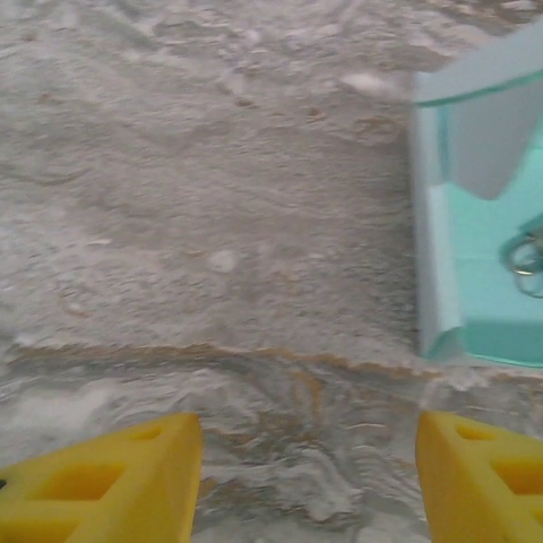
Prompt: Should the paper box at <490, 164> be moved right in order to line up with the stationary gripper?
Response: no

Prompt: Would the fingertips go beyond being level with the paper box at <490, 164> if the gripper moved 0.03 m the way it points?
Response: no

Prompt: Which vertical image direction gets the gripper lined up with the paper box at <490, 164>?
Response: up

